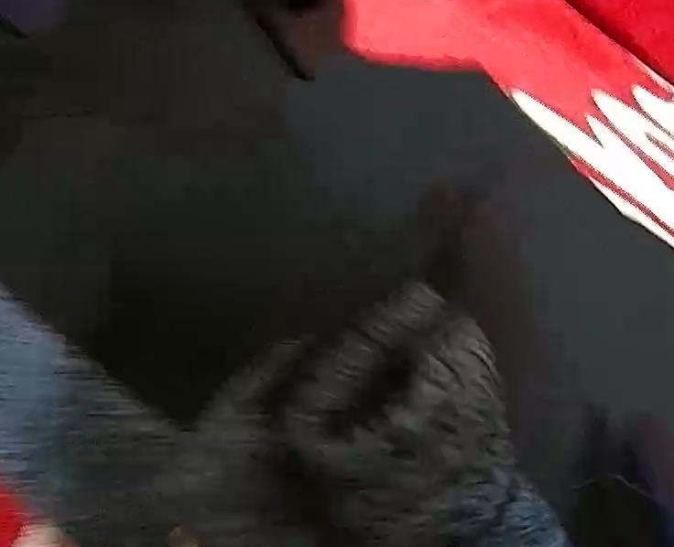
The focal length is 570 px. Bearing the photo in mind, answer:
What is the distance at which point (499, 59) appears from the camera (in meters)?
0.33

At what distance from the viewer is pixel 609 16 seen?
0.38 meters

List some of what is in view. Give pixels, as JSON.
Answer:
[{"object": "pants", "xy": [169, 208]}]

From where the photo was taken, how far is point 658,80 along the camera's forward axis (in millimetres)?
382

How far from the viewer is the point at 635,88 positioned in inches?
14.80

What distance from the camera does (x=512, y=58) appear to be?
33.8cm

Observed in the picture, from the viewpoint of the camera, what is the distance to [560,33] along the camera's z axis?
14.77 inches
